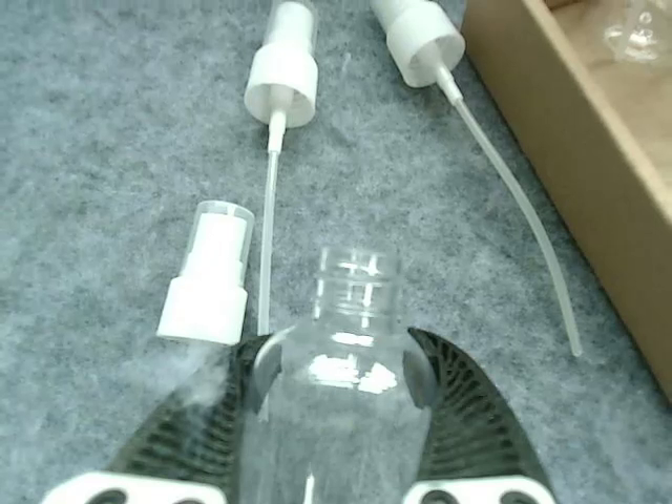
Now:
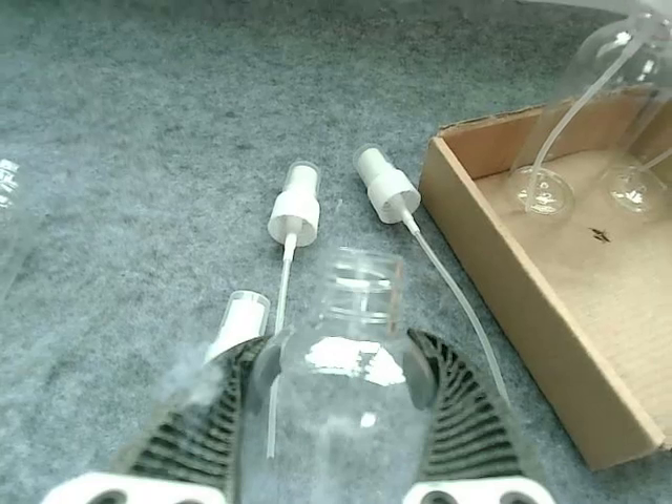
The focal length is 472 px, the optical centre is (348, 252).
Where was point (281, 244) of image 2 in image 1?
[266, 125]
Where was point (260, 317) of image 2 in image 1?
[241, 237]
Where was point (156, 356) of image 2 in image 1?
[111, 289]
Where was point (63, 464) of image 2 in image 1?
[10, 430]
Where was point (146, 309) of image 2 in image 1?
[92, 225]
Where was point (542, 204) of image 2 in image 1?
[639, 47]
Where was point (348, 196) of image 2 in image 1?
[358, 49]
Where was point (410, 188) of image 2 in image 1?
[449, 31]
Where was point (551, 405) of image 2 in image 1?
[634, 340]
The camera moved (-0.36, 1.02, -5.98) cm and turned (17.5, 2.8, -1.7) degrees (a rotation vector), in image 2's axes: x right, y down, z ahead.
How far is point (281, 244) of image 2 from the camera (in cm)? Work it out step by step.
In image 1: (266, 125)
Lens distortion: small
Corrected for the turn = (266, 125) rotated by (-17.5, -2.8, 1.7) degrees = (247, 269)
Shift in x = 247 - 281 = -34 px
Pixels from centre = 247 - 348 = -101 px
Depth = (focal length × move right - pixels from centre × move ahead) / shift = (472 × (-0.36) - (-101) × (-5.98)) / (-34) = (-169.92 - 603.98) / (-34) = -773.9 / (-34) = 22.8 cm
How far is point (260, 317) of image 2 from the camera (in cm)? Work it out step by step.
In image 1: (241, 237)
Lens distortion: small
Corrected for the turn = (241, 237) rotated by (-17.5, -2.8, 1.7) degrees = (210, 381)
Shift in y = 381 - 317 = 64 px
Pixels from centre = 381 - 252 = 129 px
Depth = (focal length × move down - pixels from centre × move ahead) / shift = (472 × 1.02 - 129 × (-5.98)) / 64 = (481.44 - (-771.42)) / 64 = 1252.86 / 64 = 19.6 cm
